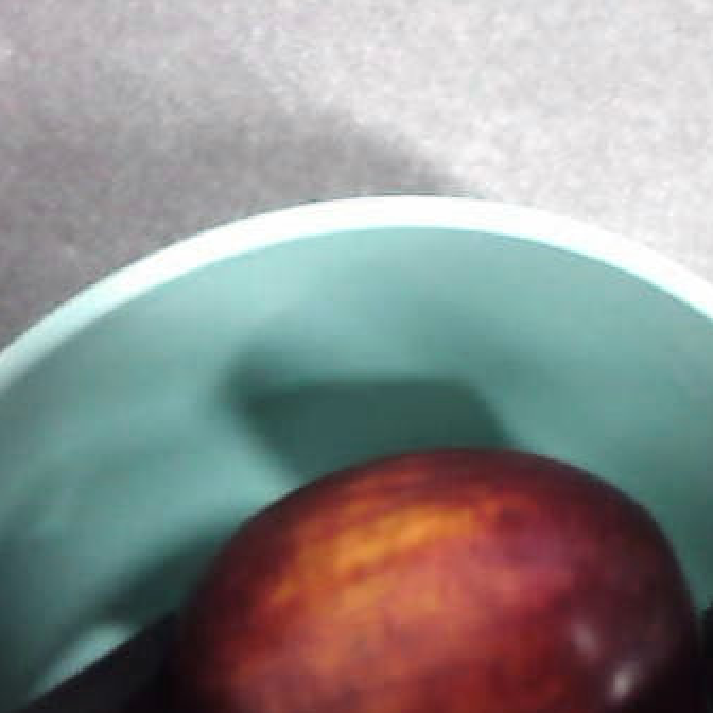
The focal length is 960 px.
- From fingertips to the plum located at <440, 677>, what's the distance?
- The fingertips are 3.2 centimeters from the plum located at <440, 677>.
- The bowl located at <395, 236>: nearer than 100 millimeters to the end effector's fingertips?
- yes
